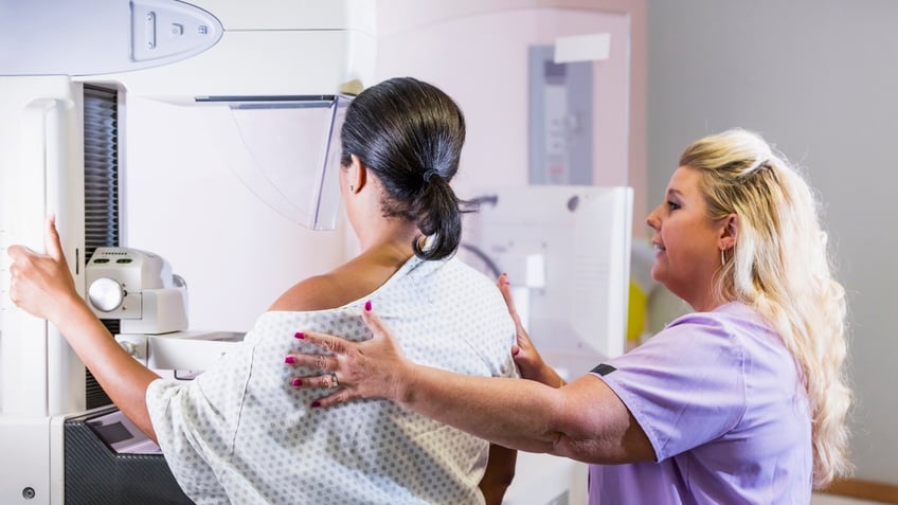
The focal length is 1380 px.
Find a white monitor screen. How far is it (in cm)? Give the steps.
Pixel: (559, 264)
Edges: (513, 187), (614, 355)
Size in the image = sqrt((614 - 513)^2 + (355 - 187)^2) = 196 px
True size: about 42.1 cm
Distance = focal length * true size / size in the image = 1380 * 42.1 / 196 = 296.4 cm
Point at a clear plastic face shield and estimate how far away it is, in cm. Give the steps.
Pixel: (284, 151)
Edges: (216, 97), (339, 201)
Size in the image = sqrt((339 - 216)^2 + (201 - 97)^2) = 161 px
True size: about 22.8 cm
Distance = focal length * true size / size in the image = 1380 * 22.8 / 161 = 195.4 cm
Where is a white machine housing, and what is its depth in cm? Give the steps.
Pixel: (137, 291)
Edges: (87, 264), (186, 319)
Size in the image = sqrt((186 - 87)^2 + (319 - 264)^2) = 113 px
True size: about 16.2 cm
Distance = focal length * true size / size in the image = 1380 * 16.2 / 113 = 197.8 cm
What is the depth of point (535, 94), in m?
3.22
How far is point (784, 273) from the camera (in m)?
1.80
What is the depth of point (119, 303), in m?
1.95
